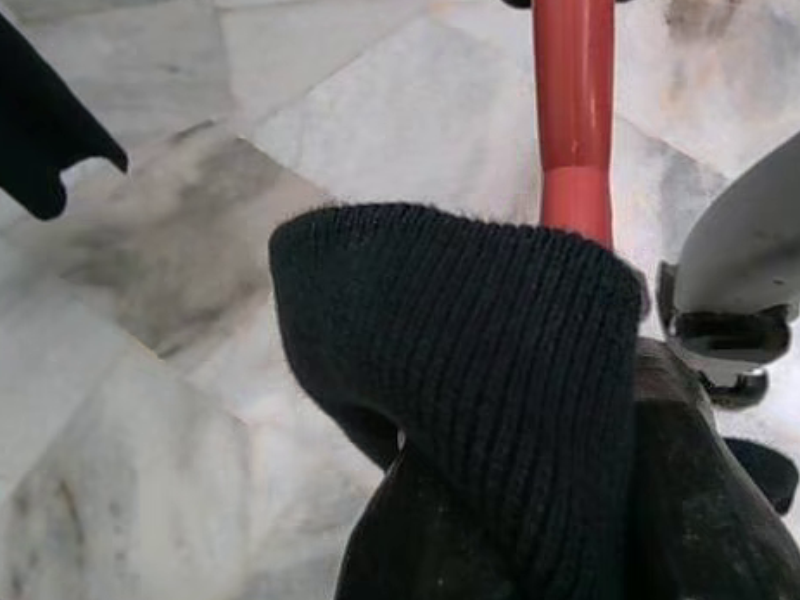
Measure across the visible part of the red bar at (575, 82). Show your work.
Real size ≈ 1.0 cm
Opposite edges: (538, 82), (612, 82)
Size in the image = 612 - 538 = 74 px
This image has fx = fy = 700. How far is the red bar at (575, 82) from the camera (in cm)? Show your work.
Distance from the camera = focal length × real size / size in the image = 700 × 1.0 / 74 = 9.5 cm
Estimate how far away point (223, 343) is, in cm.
91.9
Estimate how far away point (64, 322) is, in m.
0.944
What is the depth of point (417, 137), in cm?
98.6
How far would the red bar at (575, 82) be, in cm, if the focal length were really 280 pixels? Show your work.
Distance from the camera = focal length × real size / size in the image = 280 × 1.0 / 74 = 3.8 cm
